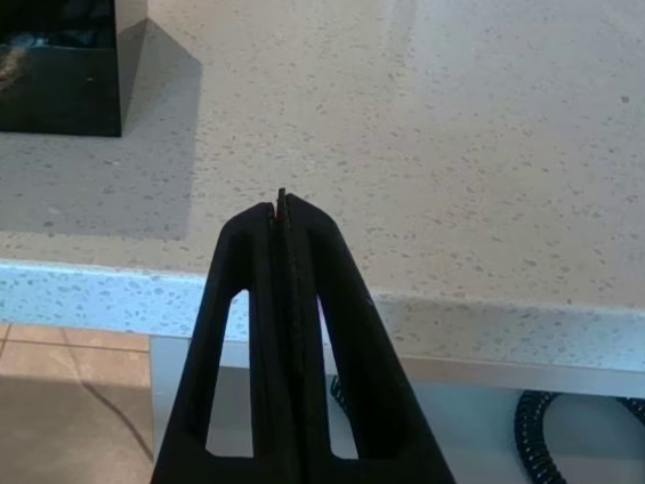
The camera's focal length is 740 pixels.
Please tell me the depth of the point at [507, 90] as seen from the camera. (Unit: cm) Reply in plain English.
Approximately 44.3 cm.
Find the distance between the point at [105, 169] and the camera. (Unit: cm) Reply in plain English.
Roughly 34.0 cm.
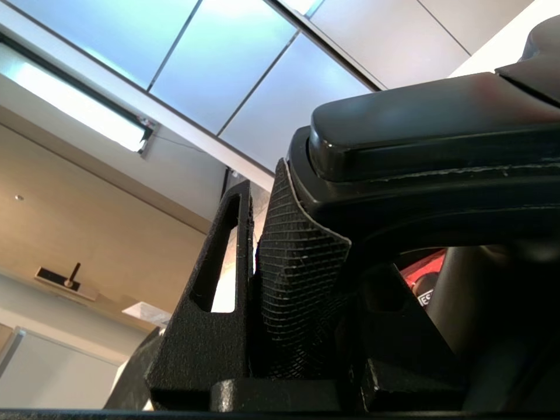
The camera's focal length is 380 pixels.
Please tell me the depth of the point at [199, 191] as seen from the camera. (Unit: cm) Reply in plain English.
Approximately 385.6 cm.
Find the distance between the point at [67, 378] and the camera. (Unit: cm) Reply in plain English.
Roughly 180.2 cm.
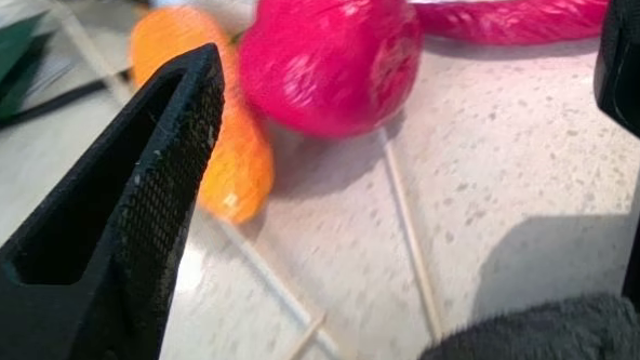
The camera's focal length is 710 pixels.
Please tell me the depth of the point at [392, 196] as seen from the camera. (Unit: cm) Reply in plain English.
Approximately 30.6 cm.
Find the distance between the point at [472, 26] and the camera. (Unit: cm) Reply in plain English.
Roughly 34.0 cm.
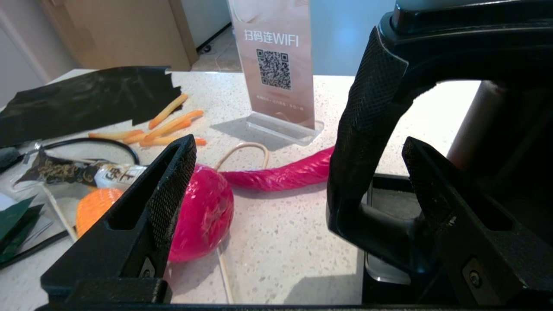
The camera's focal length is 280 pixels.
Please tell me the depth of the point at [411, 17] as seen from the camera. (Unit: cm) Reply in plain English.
Approximately 8.2 cm.
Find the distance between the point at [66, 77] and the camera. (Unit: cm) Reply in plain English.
Roughly 60.2 cm.
